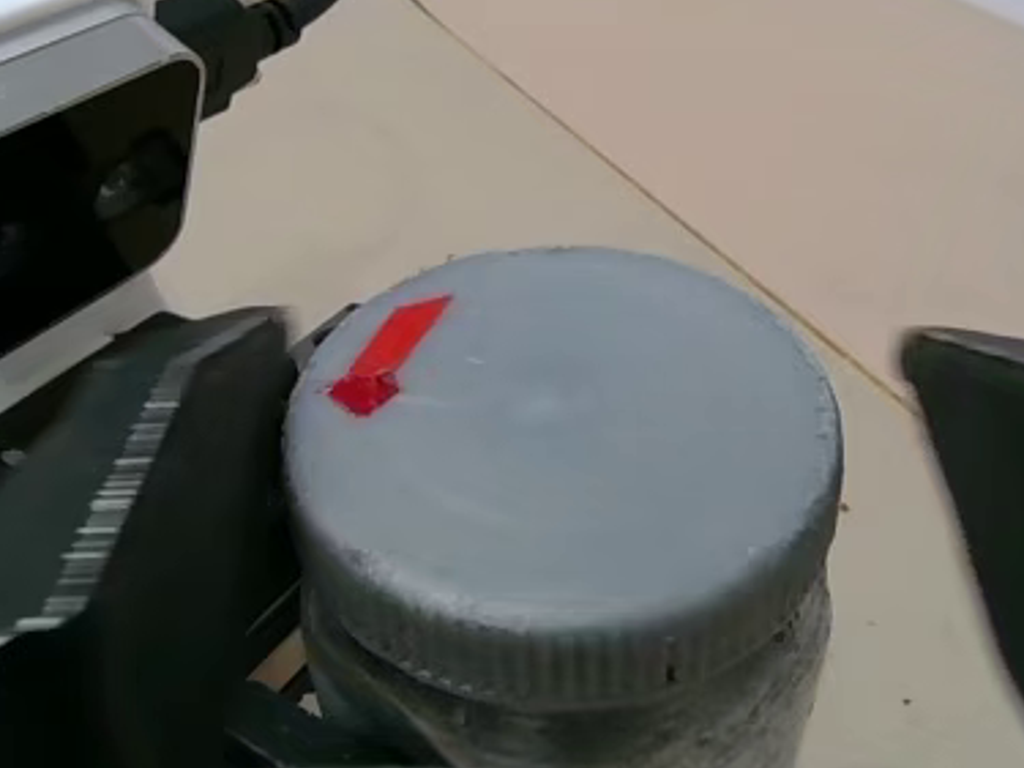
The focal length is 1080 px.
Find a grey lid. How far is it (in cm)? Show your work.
Position in the image: (558, 411)
Opposite edges: (290, 478), (839, 478)
Size in the image = 839 - 290 = 549 px
Physical size ~ 4.3 cm
Depth = focal length * physical size / size in the image = 1080 * 4.3 / 549 = 8.5 cm
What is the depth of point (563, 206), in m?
0.46
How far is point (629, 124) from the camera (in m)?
0.52
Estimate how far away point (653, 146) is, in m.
0.50
